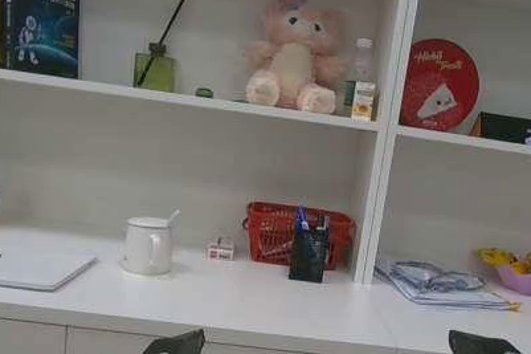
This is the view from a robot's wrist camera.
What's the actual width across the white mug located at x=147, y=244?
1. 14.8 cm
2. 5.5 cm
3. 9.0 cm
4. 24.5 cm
3

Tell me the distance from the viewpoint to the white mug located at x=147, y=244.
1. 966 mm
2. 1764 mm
1

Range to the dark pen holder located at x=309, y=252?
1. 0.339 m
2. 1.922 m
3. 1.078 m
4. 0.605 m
3

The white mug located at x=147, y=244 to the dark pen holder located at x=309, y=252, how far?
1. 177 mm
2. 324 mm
2

